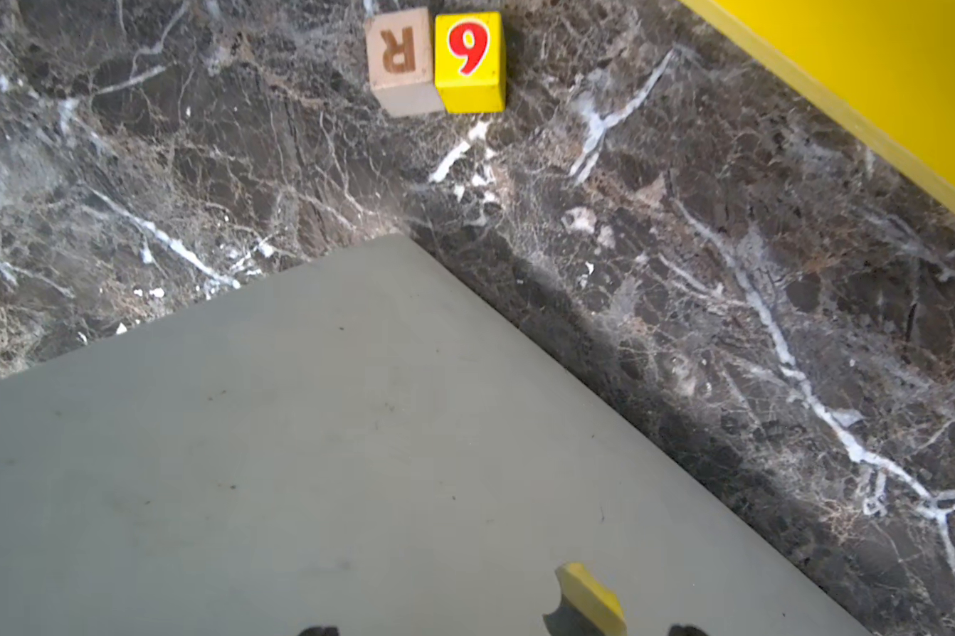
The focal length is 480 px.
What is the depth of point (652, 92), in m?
0.230
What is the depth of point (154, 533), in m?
0.110
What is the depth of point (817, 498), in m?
0.236
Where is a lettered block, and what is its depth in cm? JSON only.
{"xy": [395, 33], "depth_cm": 21.3}
